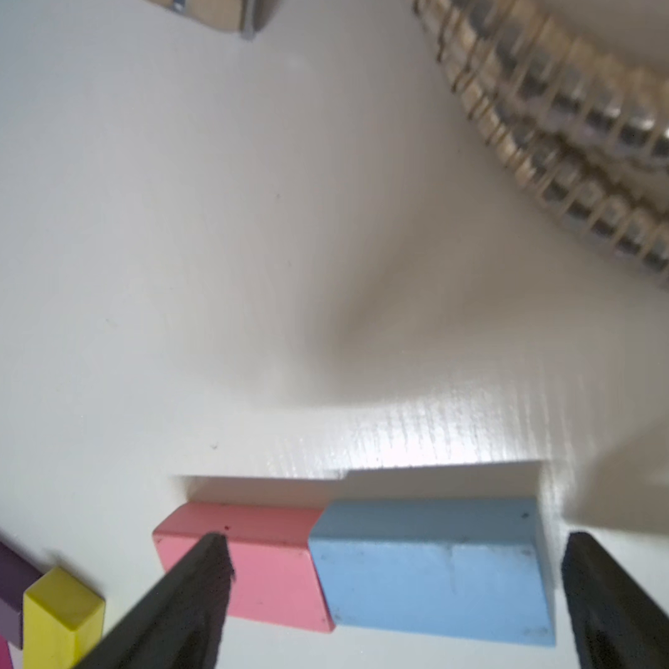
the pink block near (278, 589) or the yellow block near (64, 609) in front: The pink block
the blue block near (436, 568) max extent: 6 centimetres
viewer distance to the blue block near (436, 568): 10 centimetres
